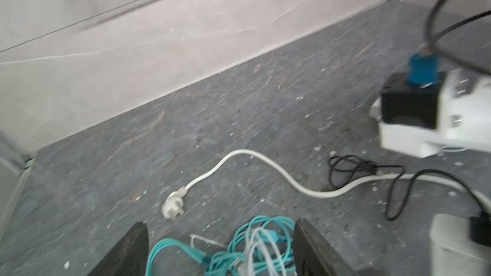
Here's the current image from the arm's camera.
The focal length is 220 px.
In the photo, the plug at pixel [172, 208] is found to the left of the gripper.
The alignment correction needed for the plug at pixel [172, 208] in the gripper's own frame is 2.9 in left and 7.4 in down.
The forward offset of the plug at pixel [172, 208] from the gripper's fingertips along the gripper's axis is 7.0 in.
